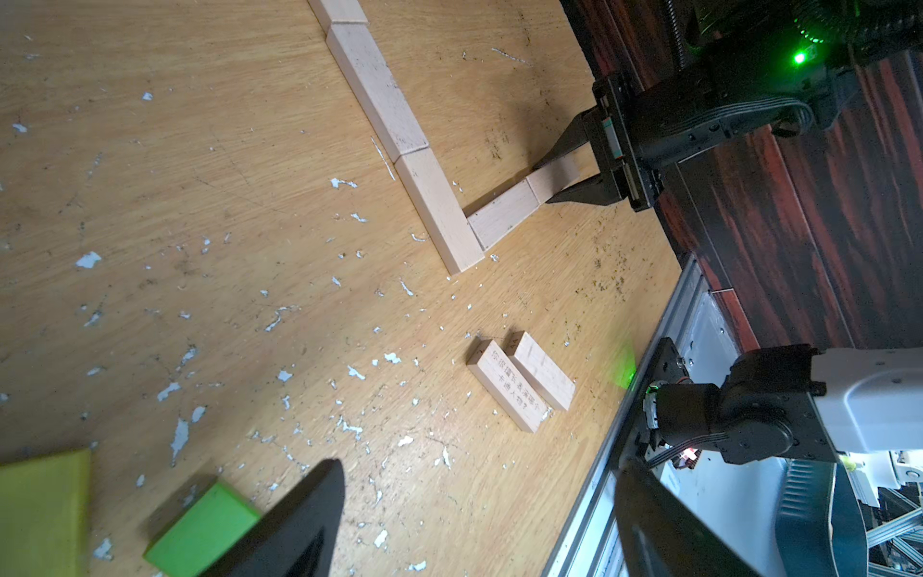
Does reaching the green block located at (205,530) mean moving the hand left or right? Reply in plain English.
Pretty sure it's left.
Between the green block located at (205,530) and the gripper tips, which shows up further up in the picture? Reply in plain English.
In the picture, the gripper tips appear further up.
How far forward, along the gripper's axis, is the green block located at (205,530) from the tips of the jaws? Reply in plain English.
I'd say 0.016 m.
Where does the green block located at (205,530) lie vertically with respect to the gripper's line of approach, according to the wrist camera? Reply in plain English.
Target offset 0.056 m down.
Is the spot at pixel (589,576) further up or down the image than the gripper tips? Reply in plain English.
The spot at pixel (589,576) is further down in the image.
